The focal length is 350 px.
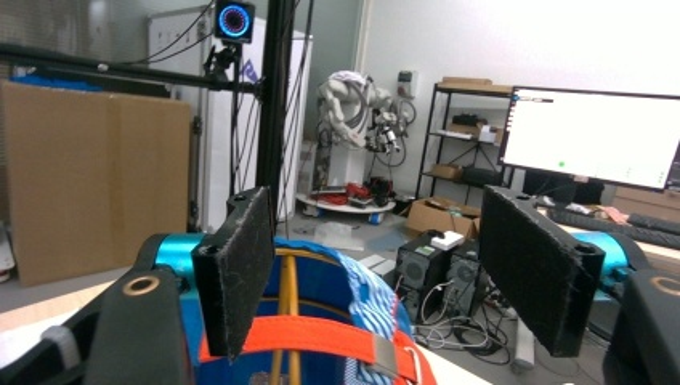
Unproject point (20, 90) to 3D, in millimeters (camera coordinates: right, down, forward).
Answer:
(-1298, -410, 1406)

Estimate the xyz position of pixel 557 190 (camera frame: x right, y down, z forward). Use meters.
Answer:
(1.014, -0.007, 1.617)

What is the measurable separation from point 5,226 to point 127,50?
1358mm

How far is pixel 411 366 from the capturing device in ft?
0.58

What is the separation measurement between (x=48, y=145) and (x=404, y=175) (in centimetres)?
287.7

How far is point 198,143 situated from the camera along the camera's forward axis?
6.511 ft

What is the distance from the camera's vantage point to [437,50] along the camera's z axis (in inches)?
130.19

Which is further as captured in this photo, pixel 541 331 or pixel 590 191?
pixel 590 191

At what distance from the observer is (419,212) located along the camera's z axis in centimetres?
273.8

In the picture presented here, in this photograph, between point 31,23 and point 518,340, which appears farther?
point 31,23

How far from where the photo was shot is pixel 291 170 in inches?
98.04

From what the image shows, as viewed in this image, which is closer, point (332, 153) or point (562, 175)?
point (562, 175)

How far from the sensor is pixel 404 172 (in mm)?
3630

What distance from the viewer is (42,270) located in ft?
5.25

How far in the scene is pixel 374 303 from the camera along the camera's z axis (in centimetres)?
18.3

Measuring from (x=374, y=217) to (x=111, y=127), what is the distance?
207.4cm

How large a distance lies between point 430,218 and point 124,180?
203.0 cm
